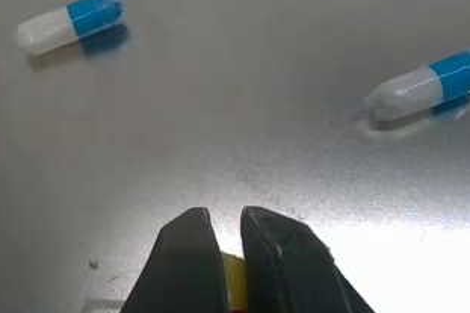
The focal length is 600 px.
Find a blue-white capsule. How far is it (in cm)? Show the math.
Location: (92, 14)
Endpoints: (18, 43), (121, 4)
Size in the image = √((121 - 18)² + (43 - 4)²) = 110 px
Physical size ≈ 2.4 cm
Distance = focal length · physical size / size in the image = 600 · 2.4 / 110 = 13.1 cm
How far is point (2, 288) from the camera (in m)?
0.11
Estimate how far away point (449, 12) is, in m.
0.12
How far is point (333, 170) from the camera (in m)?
0.11
